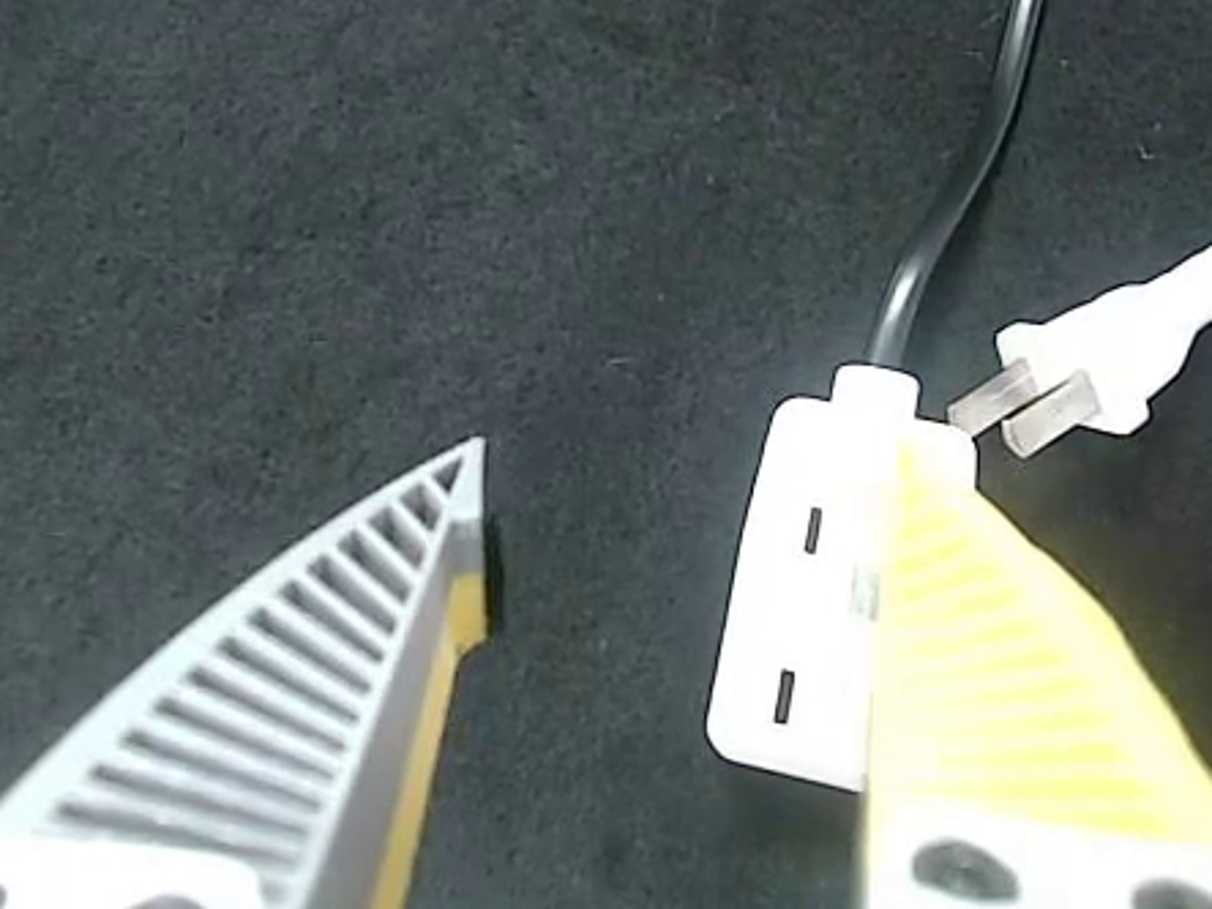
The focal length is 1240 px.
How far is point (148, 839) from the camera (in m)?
0.083
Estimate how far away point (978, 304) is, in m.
0.192
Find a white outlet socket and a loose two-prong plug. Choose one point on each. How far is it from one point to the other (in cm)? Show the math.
White outlet socket: pixel (809, 577), depth ≈ 16.0 cm
Loose two-prong plug: pixel (1109, 356), depth ≈ 17.2 cm
Gap across the image ≈ 5.2 cm
Depth gap = 17.2 − 16.0 = 1.2 cm
Distance = √(gap across the image² + depth gap²) = √(5.2² + 1.2²) = 5.3 cm
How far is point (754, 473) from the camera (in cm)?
18.4
